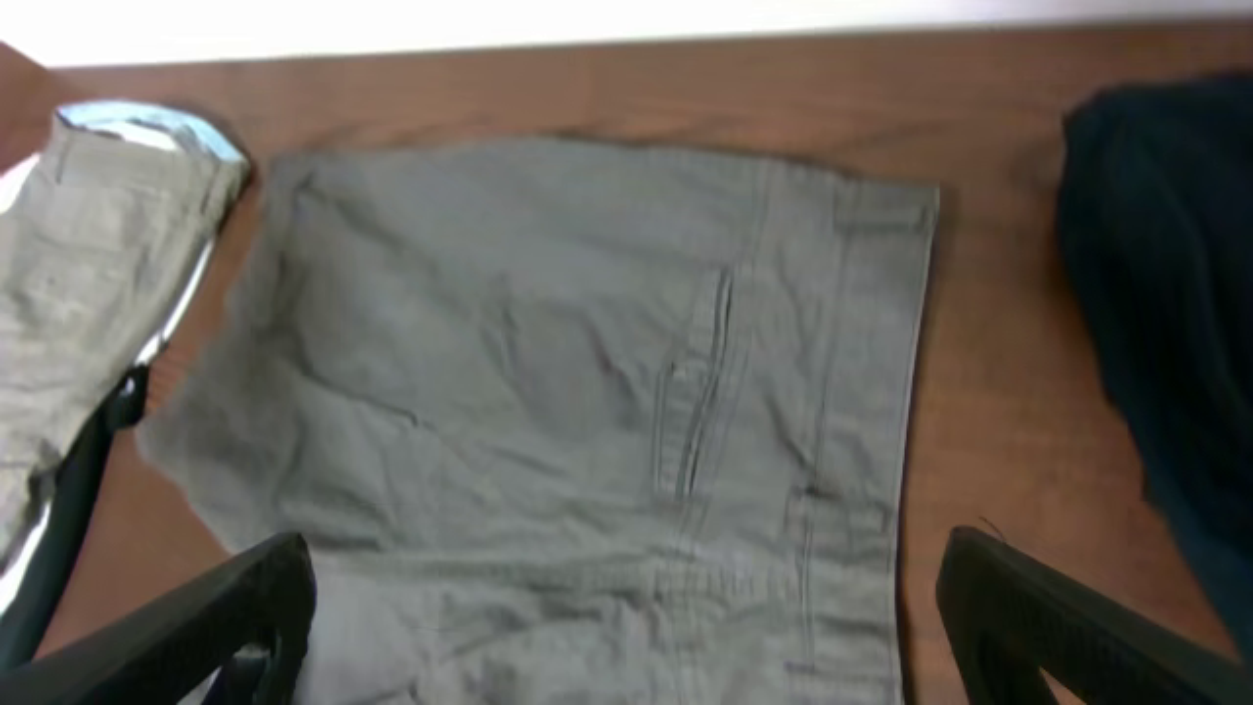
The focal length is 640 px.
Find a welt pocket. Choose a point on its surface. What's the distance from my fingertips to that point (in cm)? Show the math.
Where the fingertips would meet: at (619, 582), depth ≈ 9.5 cm
Welt pocket: at (690, 378), depth ≈ 36.3 cm
Forward = object depth - fingertip depth = 36.3 - 9.5 = 26.8 cm
Right of the fingertips ≈ 4.0 cm
Down from the fingertips ≈ -1.8 cm
Straight-line distance = √(forward² + right² + down²) = √(26.8² + 4.0² + (-1.8)²) = 27.2 cm
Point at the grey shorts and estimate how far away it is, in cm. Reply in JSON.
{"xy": [545, 384], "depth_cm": 39.4}
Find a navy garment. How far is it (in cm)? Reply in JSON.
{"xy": [1156, 196], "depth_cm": 25.5}
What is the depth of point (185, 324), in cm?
53.3
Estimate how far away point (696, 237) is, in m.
0.388
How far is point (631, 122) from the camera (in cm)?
43.2
